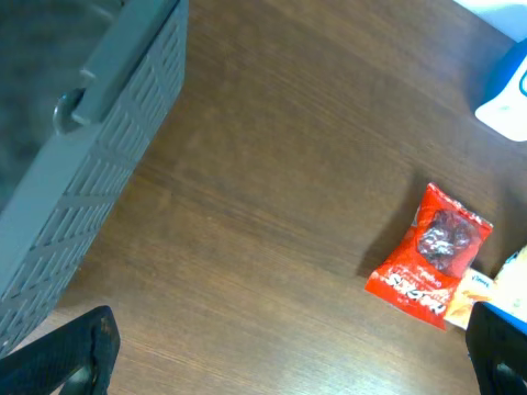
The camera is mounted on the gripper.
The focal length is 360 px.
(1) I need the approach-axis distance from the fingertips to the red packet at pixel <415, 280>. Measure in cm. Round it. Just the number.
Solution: 29
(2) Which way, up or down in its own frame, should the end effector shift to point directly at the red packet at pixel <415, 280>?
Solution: down
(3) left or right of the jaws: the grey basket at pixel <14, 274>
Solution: left
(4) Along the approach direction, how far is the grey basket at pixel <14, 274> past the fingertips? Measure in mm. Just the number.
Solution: 50
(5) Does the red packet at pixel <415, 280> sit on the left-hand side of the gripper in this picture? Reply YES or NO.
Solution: NO
